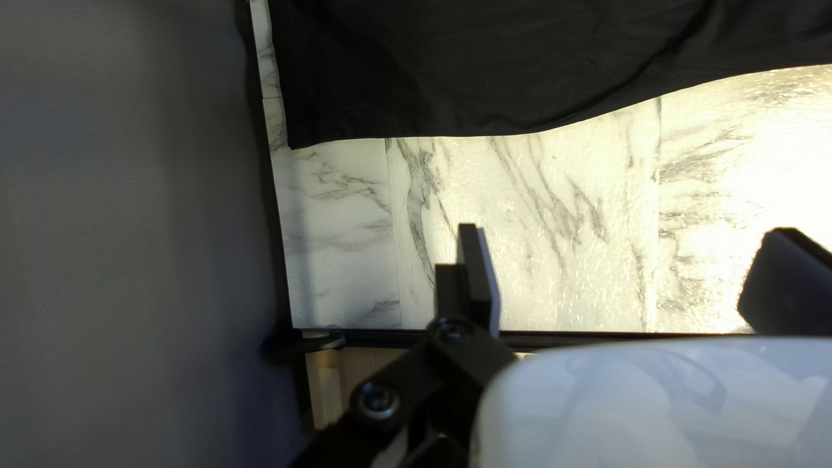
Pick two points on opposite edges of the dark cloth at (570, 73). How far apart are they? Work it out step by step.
Real size ≈ 50.7 cm
Opposite edges: (280, 73), (742, 73)
Size in pixels = 742 - 280 = 462 px
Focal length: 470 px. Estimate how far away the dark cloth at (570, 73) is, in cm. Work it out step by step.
Distance from the camera = focal length · real size / size in pixels = 470 · 50.7 / 462 = 51.6 cm
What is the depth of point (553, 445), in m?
0.06
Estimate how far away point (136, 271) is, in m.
0.44
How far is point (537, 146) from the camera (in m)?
0.53
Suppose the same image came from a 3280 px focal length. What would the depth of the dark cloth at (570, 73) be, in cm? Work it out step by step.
Distance from the camera = focal length · real size / size in pixels = 3280 · 50.7 / 462 = 359.9 cm
